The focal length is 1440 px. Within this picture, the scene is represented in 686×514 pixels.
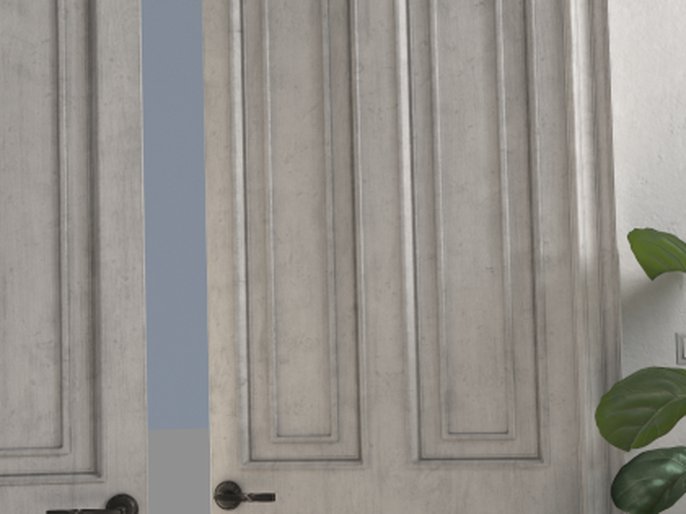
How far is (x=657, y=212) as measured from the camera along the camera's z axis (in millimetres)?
3625

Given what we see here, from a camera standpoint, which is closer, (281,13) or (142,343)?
(142,343)

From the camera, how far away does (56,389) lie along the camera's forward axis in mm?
3615

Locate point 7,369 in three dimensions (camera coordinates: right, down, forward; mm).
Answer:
(-830, 279, 3619)

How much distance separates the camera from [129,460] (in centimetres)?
358

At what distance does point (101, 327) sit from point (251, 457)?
2.01 ft

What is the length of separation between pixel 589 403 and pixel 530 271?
371mm

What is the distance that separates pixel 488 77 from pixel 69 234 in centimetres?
114

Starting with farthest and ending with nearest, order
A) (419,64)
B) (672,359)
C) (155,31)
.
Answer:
(155,31), (419,64), (672,359)

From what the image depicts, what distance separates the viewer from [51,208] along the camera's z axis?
3655mm

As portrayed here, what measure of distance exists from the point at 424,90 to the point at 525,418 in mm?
903

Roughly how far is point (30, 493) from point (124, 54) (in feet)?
3.65

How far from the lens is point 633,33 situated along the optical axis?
366cm

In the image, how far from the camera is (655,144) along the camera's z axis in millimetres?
3639

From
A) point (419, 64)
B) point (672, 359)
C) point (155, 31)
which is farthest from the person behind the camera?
point (155, 31)

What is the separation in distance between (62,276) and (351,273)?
759 mm

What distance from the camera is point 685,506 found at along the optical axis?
356 centimetres

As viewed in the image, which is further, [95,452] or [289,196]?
[289,196]

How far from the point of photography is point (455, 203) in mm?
3777

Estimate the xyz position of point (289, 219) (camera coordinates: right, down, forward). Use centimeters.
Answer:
(-15, -10, 396)

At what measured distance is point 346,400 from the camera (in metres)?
3.85

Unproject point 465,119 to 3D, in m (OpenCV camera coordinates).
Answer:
(0.32, -0.36, 3.78)
